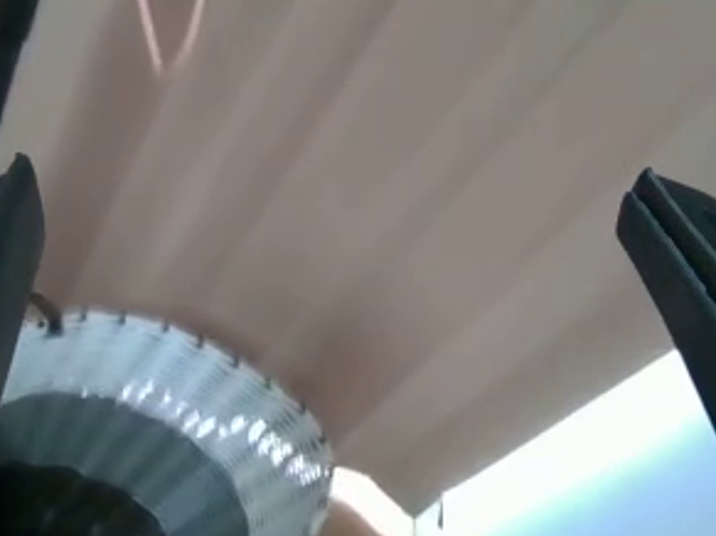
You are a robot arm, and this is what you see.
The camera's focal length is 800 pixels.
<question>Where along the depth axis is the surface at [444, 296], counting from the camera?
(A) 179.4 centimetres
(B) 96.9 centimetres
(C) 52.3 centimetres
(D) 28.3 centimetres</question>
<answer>(B)</answer>
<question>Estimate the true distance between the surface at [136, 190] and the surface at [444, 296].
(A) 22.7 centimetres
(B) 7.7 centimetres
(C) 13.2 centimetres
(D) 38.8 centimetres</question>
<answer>(D)</answer>
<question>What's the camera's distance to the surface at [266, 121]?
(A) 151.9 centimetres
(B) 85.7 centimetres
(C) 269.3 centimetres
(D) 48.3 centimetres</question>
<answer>(B)</answer>
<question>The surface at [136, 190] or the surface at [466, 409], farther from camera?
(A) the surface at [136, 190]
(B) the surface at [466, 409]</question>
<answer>(B)</answer>
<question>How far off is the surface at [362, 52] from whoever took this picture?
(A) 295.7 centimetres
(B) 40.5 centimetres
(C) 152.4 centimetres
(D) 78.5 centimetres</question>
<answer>(D)</answer>
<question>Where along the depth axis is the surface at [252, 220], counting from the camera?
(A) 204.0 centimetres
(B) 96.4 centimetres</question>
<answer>(B)</answer>
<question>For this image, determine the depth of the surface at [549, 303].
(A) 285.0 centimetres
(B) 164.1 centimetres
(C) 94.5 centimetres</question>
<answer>(C)</answer>
